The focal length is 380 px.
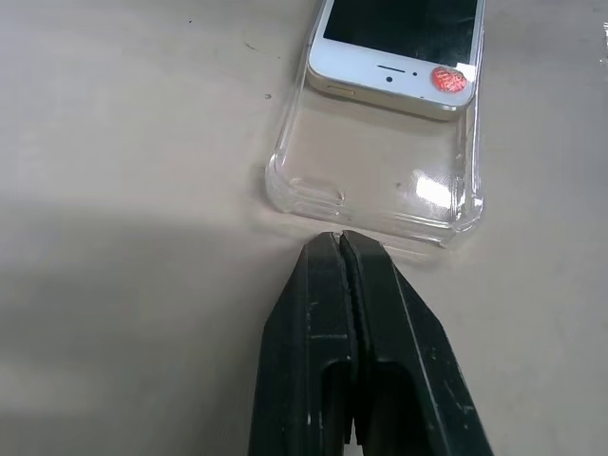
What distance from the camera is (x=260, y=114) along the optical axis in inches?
4.58

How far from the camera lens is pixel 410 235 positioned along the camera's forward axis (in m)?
0.105

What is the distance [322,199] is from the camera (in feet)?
0.344

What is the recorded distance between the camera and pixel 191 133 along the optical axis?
11.3 centimetres

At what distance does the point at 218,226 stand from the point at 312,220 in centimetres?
2.6

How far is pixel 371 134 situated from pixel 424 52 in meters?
0.035

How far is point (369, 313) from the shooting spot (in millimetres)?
63

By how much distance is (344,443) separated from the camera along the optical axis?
0.064 meters

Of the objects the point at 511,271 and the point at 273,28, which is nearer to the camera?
the point at 511,271

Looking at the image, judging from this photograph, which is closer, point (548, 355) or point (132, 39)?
point (548, 355)

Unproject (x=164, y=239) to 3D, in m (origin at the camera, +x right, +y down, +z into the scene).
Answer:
(-0.038, 0.003, 0.102)

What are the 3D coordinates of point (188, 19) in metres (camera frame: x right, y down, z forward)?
(-0.041, -0.075, 0.133)

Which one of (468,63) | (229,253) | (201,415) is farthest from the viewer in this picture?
(468,63)

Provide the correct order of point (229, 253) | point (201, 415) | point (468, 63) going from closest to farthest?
point (201, 415) → point (229, 253) → point (468, 63)

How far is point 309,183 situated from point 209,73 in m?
0.054

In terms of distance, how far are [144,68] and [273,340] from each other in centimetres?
10.4

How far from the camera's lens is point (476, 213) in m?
0.107

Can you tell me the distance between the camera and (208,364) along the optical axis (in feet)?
0.283

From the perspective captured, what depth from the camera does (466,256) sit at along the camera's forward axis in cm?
10.3

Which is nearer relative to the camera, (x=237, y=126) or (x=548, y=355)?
(x=548, y=355)

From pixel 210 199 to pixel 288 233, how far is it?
0.95 inches

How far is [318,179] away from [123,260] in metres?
0.057

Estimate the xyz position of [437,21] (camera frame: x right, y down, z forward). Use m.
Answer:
(0.046, -0.072, 0.128)
